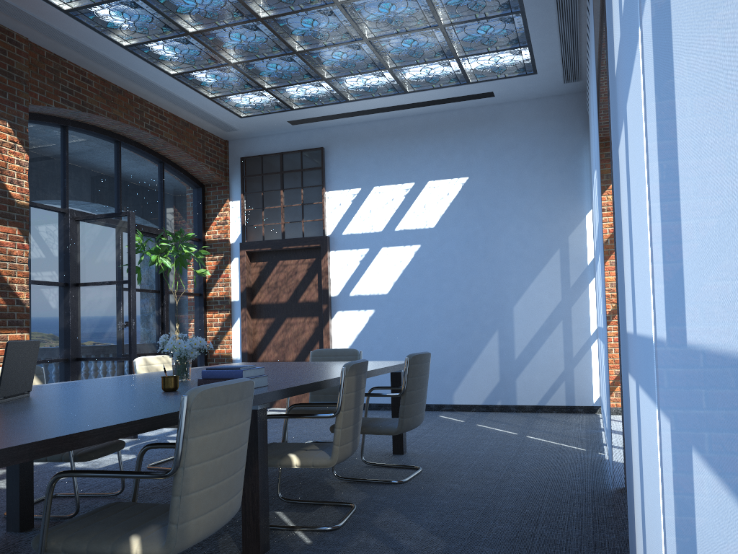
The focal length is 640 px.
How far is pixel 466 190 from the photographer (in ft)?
27.7

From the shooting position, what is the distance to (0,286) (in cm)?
577

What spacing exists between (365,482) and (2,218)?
409 centimetres

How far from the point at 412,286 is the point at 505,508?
501 centimetres

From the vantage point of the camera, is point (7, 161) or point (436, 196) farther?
point (436, 196)

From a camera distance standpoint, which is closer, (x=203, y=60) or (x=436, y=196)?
(x=203, y=60)

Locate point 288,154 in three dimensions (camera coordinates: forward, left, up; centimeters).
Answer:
(924, 116, 215)

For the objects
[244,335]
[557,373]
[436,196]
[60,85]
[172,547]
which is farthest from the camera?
[244,335]

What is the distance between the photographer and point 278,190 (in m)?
9.27

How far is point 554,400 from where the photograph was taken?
7993mm

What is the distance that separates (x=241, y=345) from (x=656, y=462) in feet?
28.0

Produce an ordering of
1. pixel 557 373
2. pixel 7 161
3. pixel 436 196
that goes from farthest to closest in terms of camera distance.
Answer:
pixel 436 196
pixel 557 373
pixel 7 161

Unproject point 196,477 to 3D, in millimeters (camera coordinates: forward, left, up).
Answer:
(2191, 592, -601)

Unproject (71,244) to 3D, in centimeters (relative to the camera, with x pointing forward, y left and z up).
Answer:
(712, 331, 64)

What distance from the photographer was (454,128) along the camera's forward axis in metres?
8.52

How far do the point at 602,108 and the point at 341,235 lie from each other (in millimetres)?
3717

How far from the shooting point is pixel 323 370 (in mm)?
4708

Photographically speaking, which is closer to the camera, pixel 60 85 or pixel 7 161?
pixel 7 161

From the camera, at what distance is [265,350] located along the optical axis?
9382mm

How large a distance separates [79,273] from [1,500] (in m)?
3.35

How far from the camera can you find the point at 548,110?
8.13 metres

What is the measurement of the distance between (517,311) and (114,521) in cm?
647

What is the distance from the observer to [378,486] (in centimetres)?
448
